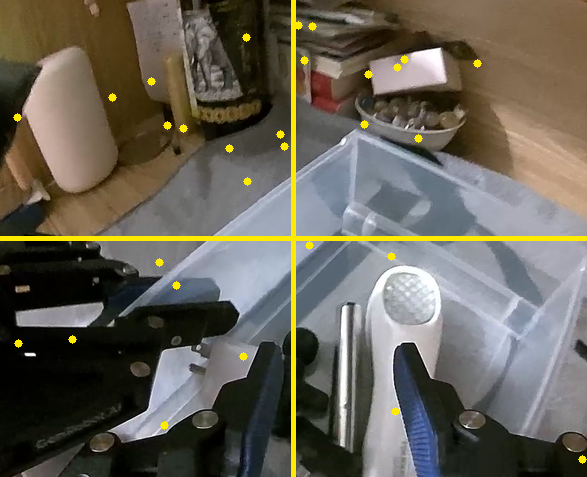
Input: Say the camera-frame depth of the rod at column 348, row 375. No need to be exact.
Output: 16cm
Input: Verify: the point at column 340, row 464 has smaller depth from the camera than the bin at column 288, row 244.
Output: yes
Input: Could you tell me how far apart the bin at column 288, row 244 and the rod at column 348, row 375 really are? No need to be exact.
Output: 8cm
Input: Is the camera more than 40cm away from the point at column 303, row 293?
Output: no
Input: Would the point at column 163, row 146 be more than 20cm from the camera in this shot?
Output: yes
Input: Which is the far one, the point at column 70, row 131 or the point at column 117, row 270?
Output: the point at column 70, row 131
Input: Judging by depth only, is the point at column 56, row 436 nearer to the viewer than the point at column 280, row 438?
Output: yes
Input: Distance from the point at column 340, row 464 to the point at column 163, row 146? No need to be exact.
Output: 35cm
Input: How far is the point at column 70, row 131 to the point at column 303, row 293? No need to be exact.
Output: 27cm
